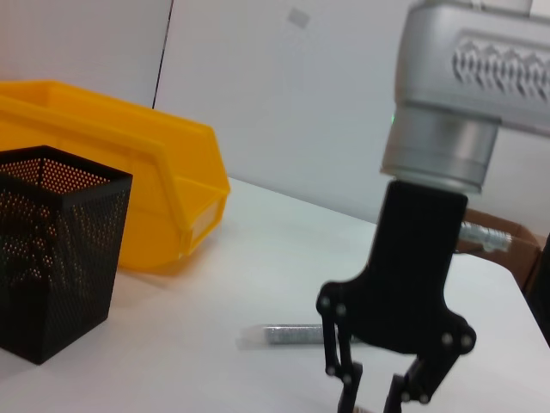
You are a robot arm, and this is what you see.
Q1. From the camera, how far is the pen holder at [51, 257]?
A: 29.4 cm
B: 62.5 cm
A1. A

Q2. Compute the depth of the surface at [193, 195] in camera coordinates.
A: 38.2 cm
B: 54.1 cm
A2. B

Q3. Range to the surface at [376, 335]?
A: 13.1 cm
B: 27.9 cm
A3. B

